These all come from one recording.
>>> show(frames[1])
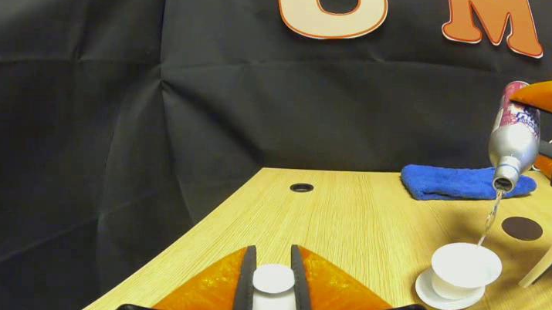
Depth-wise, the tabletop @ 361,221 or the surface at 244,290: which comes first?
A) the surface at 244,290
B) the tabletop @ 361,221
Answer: A
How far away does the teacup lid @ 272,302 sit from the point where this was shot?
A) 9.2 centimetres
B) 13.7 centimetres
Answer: A
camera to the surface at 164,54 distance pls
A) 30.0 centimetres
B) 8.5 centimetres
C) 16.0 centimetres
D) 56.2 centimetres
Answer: D
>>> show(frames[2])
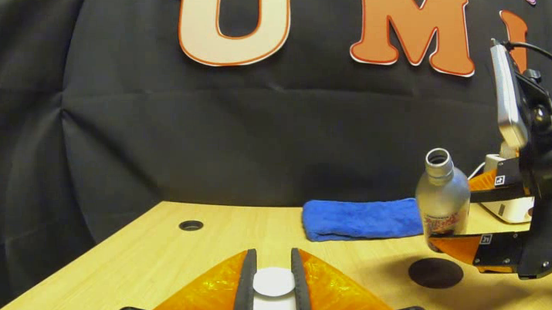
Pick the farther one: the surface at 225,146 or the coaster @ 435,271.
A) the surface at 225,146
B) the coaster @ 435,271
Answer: A
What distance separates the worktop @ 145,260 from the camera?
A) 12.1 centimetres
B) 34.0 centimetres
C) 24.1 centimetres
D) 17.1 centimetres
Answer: B
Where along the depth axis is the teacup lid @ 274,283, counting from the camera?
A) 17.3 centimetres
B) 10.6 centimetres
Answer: B
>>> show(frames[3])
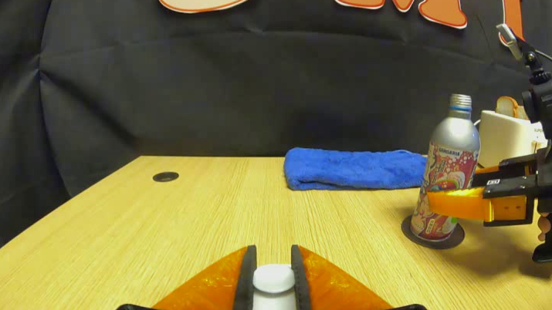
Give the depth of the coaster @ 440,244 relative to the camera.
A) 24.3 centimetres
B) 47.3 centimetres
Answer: A
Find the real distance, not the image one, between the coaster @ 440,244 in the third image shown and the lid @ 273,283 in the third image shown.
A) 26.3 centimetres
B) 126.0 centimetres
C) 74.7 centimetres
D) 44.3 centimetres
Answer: A
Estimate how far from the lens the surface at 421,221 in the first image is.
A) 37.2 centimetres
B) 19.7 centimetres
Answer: A
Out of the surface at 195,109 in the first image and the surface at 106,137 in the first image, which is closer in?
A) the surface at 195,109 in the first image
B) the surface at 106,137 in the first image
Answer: B
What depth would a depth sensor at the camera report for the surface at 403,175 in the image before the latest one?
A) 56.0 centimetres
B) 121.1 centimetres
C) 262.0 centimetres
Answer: A
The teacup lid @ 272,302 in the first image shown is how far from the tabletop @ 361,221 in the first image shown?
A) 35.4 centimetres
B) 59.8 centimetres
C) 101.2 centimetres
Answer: A
